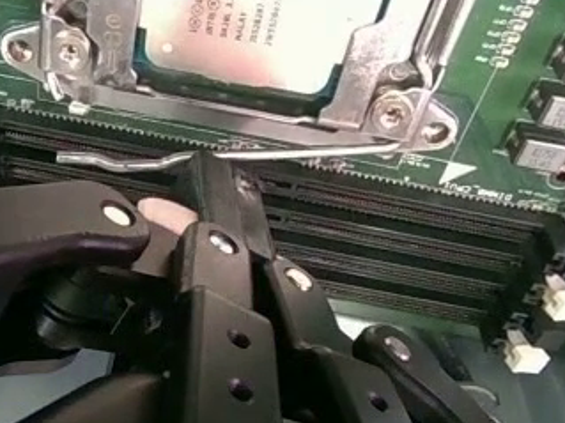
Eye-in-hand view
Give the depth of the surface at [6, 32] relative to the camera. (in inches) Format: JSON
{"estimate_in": 5.9}

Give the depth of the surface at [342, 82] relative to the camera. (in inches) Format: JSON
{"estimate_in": 5.9}

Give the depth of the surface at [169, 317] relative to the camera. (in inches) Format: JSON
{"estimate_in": 4.1}

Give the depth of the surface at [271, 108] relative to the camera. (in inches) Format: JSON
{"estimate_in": 6.2}

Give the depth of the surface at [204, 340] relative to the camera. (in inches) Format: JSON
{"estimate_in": 3.5}

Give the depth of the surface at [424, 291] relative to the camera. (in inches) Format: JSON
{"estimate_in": 7.7}

